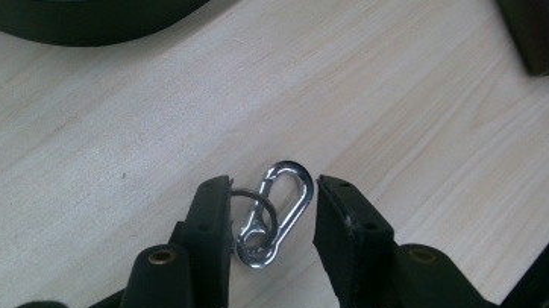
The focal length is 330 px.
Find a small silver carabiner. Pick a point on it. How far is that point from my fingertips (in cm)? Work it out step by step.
Where the fingertips would meet: pixel (270, 204), depth ≈ 11.4 cm
Small silver carabiner: pixel (257, 255), depth ≈ 13.8 cm
Ahead = object depth - fingertip depth = 13.8 - 11.4 = 2.4 cm
Right of the fingertips ≈ -0.4 cm
Down from the fingertips ≈ 2.3 cm
Total distance = sqrt(ahead^2 + right^2 + down^2) = sqrt(2.4^2 + (-0.4)^2 + 2.3^2) = 3.3 cm
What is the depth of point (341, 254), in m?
0.084
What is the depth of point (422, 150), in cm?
16.3
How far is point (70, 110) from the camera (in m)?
0.133
